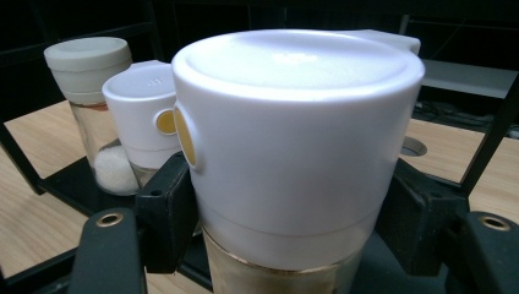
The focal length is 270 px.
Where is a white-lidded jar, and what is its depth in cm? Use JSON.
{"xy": [288, 152], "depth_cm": 4.3}
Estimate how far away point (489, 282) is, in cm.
4.7
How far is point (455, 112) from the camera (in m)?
1.712
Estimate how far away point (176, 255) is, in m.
0.070
